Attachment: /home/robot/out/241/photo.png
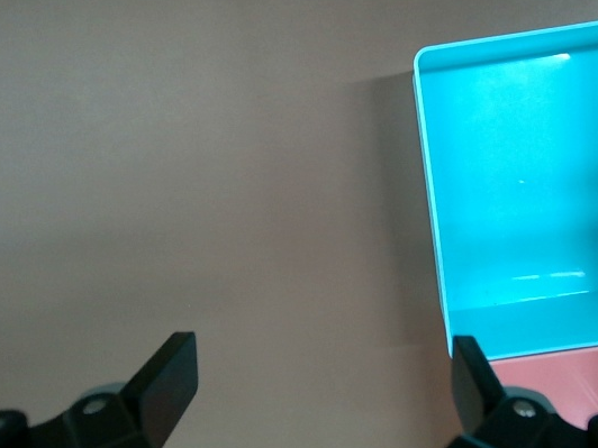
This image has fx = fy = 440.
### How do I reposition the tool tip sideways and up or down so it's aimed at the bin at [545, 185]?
Right: 244 mm, then up: 19 mm.

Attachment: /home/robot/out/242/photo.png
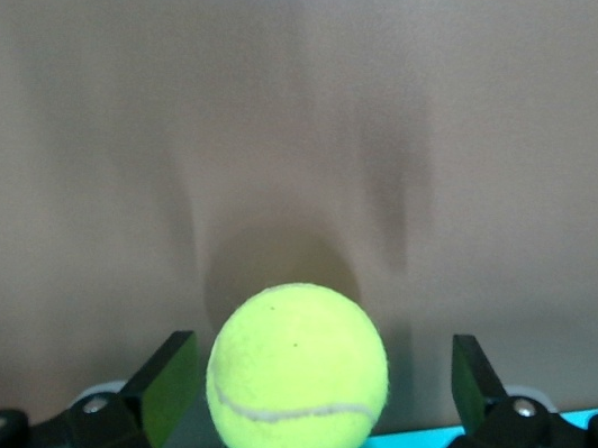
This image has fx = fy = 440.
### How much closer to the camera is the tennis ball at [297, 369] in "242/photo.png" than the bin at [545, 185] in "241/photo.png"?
385 mm.

